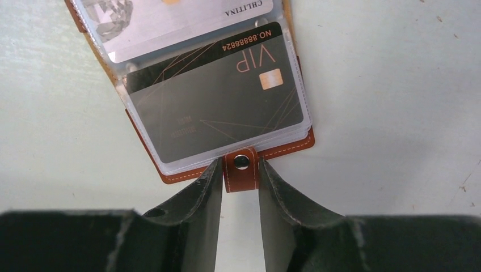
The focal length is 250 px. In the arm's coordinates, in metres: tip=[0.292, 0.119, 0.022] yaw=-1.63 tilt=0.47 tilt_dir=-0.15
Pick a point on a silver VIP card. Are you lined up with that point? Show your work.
Silver VIP card: pixel (137, 25)
Spot straight below the gripper: (239, 163)
Gap right in the picture ≈ -0.050 m
Gap up in the picture ≈ 0.076 m
Picture right, in the arm's axes = (cos(yaw), sin(yaw)) = (cos(-1.63), sin(-1.63)) = (-0.059, -0.998)
Picture up, in the arm's axes = (-sin(yaw), cos(yaw)) = (0.998, -0.059)
Move = gap right × picture right + gap up × picture up = -0.050 × (-0.059, -0.998) + 0.076 × (0.998, -0.059) = (0.079, 0.045) m
Target = tip + move = (0.292, 0.119) + (0.079, 0.045) = (0.371, 0.164) m
Length of the move = √(0.079² + 0.045²) = 0.091 m
Lined up (within 0.02 m)? 0.091 ≥ 0.02, so no
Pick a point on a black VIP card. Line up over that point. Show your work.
Black VIP card: pixel (214, 97)
Spot straight below the gripper: (239, 163)
Gap right in the picture ≈ -0.013 m
Gap up in the picture ≈ 0.041 m
Picture right, in the arm's axes = (cos(yaw), sin(yaw)) = (cos(-1.63), sin(-1.63)) = (-0.059, -0.998)
Picture up, in the arm's axes = (-sin(yaw), cos(yaw)) = (0.998, -0.059)
Move = gap right × picture right + gap up × picture up = -0.013 × (-0.059, -0.998) + 0.041 × (0.998, -0.059) = (0.042, 0.011) m
Target = tip + move = (0.292, 0.119) + (0.042, 0.011) = (0.334, 0.130) m
Length of the move = √(0.042² + 0.011²) = 0.043 m
Already lined up (within 0.02 m)? 0.043 ≥ 0.02, so no
